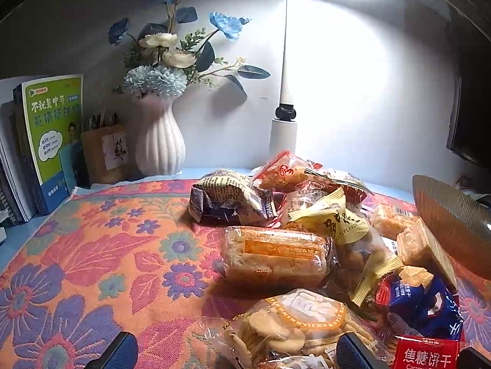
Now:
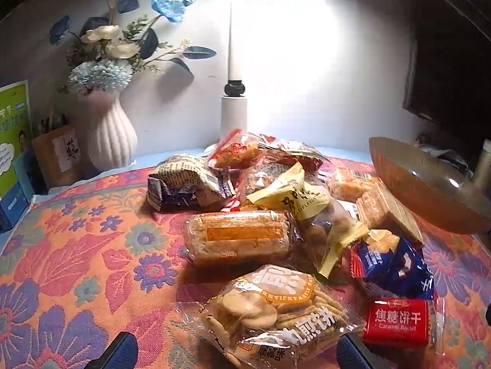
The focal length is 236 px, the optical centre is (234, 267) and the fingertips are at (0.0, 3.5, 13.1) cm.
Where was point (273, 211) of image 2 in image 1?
[313, 234]
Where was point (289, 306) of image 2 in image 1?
[318, 332]
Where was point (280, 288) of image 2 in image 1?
[309, 316]
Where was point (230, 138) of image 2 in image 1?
[278, 160]
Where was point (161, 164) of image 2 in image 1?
[207, 176]
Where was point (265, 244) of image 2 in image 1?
[303, 265]
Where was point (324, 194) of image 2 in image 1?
[364, 222]
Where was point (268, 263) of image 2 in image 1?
[301, 287]
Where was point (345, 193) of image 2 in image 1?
[386, 229]
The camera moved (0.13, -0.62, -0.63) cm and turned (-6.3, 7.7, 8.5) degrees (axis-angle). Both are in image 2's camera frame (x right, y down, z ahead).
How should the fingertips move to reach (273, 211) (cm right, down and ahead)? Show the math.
In image 1: (313, 234)
Lens distortion: too large to triangulate
Estimated depth: about 17.4 cm
Right of the camera = (x - centre x) * depth / focal length = (273 - 234) * 17.4 / 236 = 2.9 cm
Down from the camera = (y - centre y) * depth / focal length = (211 - 267) * 17.4 / 236 = -4.1 cm
From the fingertips = (right, down, depth) - fingertips = (2.9, -4.1, 17.4) - (0.0, 3.5, 13.1) = (2.9, -7.6, 4.3) cm
If I closed now, would that point be between the fingertips? no
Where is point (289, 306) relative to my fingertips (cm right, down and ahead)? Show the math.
In image 1: (318, 332)
Lens distortion: too large to triangulate
Estimated depth: about 13.5 cm
Right of the camera: about 3.3 cm
Down from the camera: about 2.3 cm
From the fingertips = (right, down, depth) - fingertips = (3.3, 2.3, 13.5) - (0.0, 3.5, 13.1) = (3.3, -1.2, 0.4) cm
If I closed now, would that point be between the fingertips? maybe
